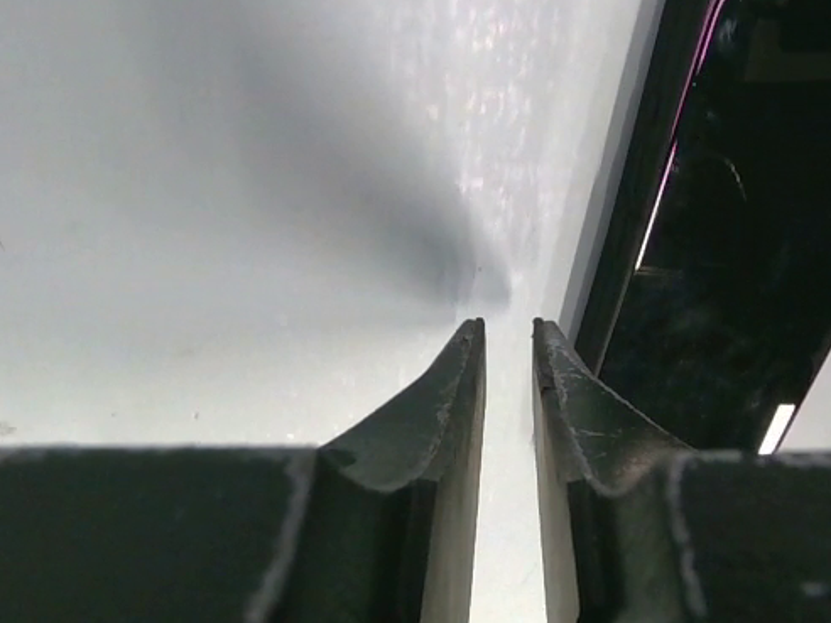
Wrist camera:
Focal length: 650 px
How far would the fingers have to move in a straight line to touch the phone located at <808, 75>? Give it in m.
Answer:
0.086 metres
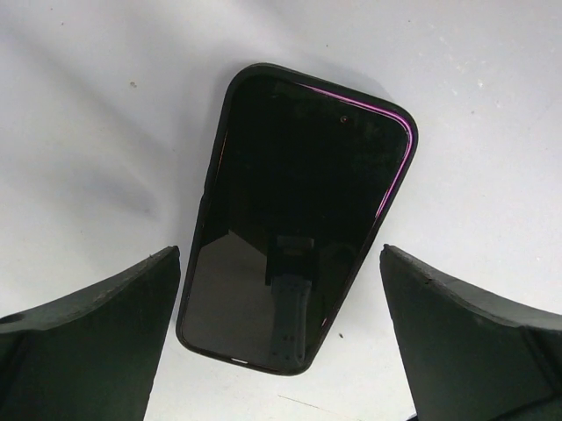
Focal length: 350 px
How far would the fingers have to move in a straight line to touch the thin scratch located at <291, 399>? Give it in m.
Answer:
0.118 metres
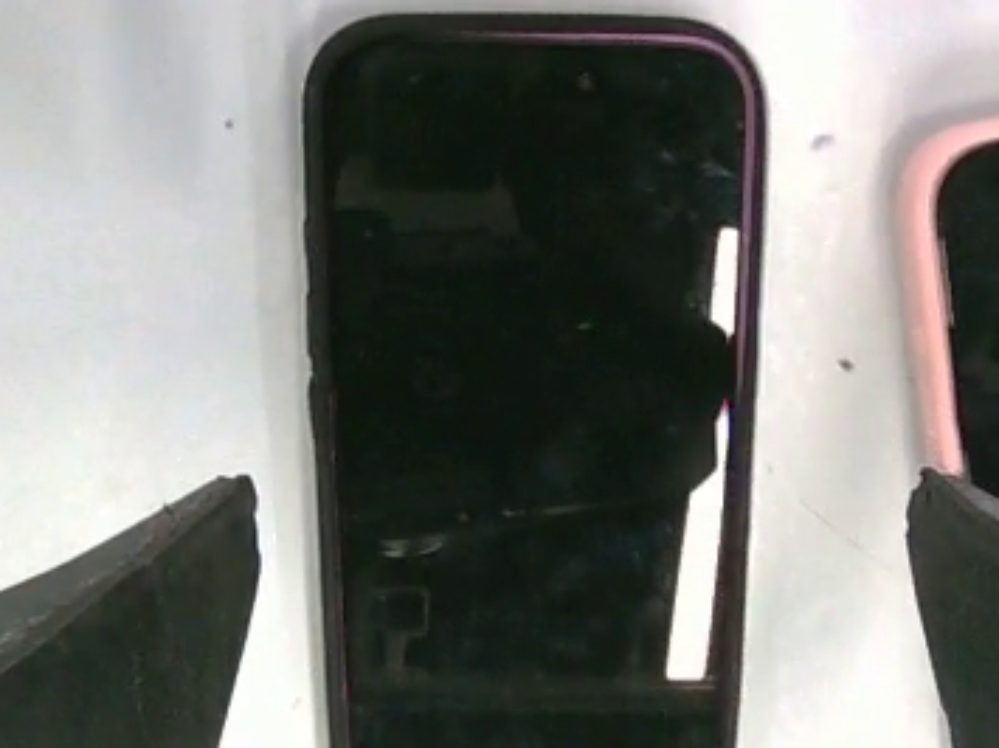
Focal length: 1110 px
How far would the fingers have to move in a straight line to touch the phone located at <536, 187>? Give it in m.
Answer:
0.055 metres
